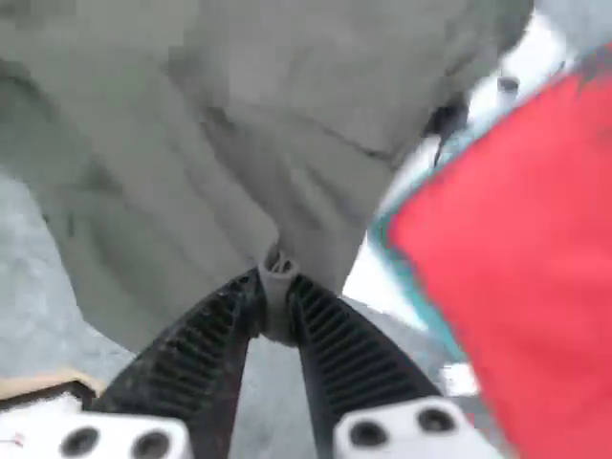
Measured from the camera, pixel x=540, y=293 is 18 centimetres away.
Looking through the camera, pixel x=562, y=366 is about 19 centimetres away.
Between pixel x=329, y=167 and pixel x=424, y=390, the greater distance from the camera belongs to pixel x=329, y=167.
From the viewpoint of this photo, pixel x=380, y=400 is 8 centimetres away.
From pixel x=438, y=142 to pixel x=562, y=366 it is 11 centimetres.
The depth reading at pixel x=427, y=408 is 8 centimetres.
